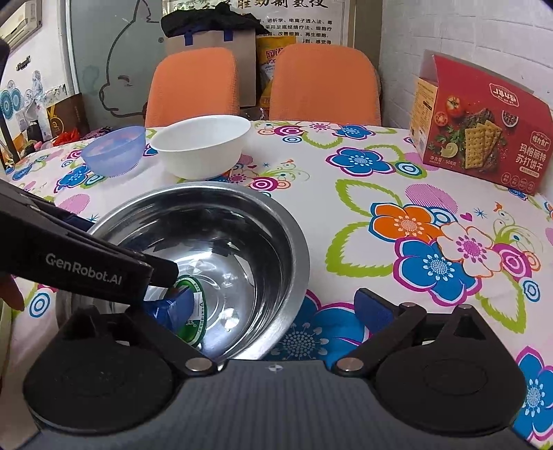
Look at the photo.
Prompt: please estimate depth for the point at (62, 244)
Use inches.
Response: roughly 2.6 inches

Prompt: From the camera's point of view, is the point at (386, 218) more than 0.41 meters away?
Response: no

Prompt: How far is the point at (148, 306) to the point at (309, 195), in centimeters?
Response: roughly 18.3 centimeters

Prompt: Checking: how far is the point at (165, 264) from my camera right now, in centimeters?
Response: roughly 12.9 centimeters

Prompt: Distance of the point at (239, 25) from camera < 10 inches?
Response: no

